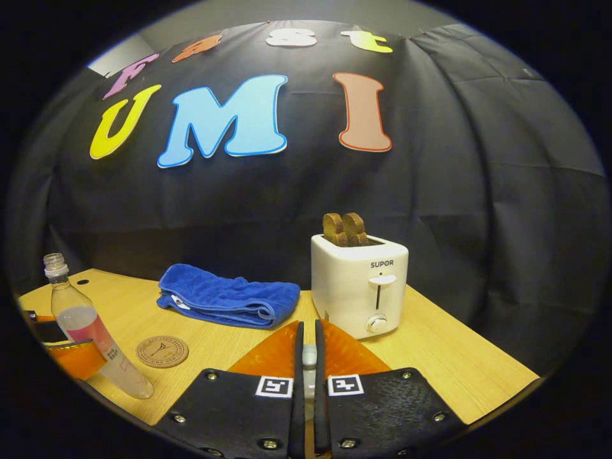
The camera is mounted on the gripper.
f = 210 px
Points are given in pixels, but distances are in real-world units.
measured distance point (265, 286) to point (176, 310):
21 cm
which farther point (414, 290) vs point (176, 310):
point (414, 290)
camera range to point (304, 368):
8 cm
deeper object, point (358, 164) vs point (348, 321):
point (358, 164)
